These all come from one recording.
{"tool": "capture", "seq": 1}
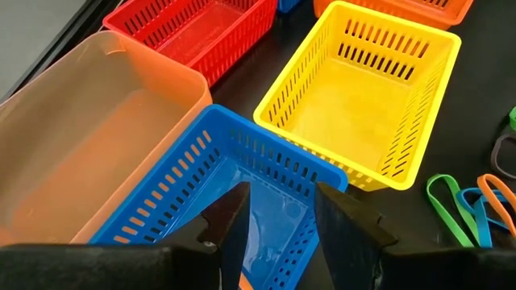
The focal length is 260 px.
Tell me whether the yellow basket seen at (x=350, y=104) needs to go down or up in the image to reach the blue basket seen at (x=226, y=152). down
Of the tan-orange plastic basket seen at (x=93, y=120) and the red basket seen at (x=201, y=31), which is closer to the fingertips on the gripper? the tan-orange plastic basket
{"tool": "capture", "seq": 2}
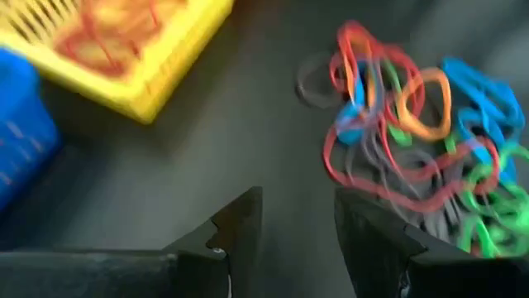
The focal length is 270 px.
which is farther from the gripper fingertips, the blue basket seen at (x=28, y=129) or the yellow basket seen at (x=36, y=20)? the yellow basket
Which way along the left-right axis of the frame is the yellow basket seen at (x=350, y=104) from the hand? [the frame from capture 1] right
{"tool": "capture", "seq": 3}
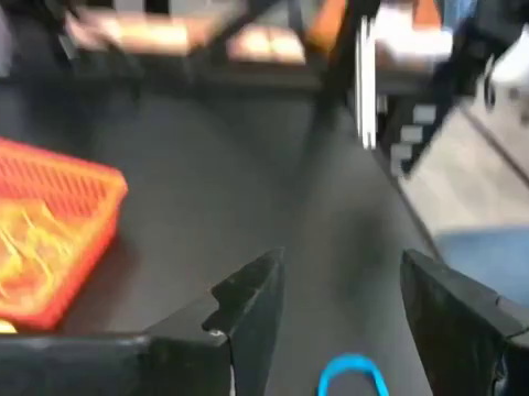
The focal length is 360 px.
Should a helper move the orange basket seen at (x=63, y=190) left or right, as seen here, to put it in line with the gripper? right
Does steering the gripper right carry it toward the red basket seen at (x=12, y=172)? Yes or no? no
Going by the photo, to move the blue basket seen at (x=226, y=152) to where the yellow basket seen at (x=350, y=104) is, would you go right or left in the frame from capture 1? right
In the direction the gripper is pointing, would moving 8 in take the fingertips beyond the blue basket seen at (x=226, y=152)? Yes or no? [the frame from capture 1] yes
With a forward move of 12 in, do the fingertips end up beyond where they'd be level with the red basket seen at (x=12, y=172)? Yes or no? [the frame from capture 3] yes
